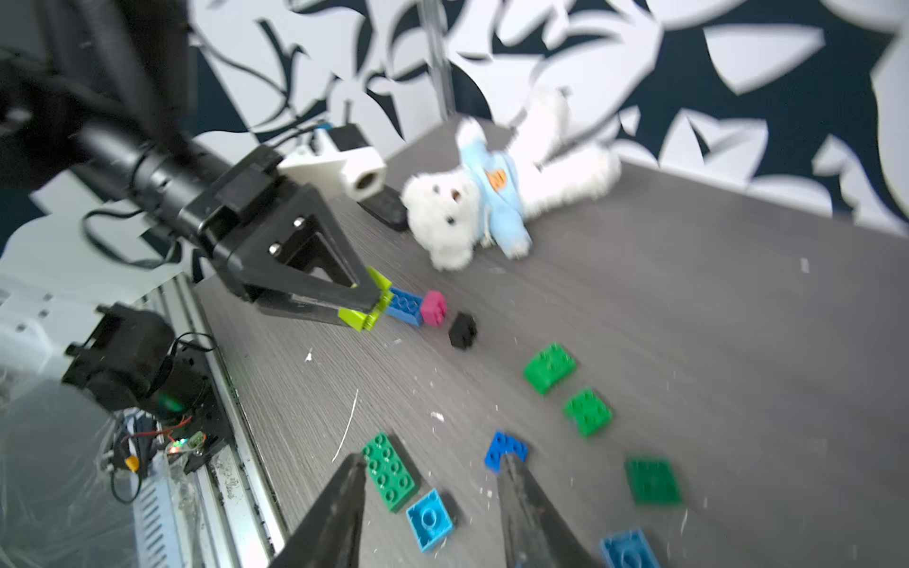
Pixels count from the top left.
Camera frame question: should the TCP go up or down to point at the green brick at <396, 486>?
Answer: down
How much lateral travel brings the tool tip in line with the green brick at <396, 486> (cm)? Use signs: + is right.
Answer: -4.2
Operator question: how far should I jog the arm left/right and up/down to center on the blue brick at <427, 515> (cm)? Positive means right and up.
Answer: (-1.1, -21.6)
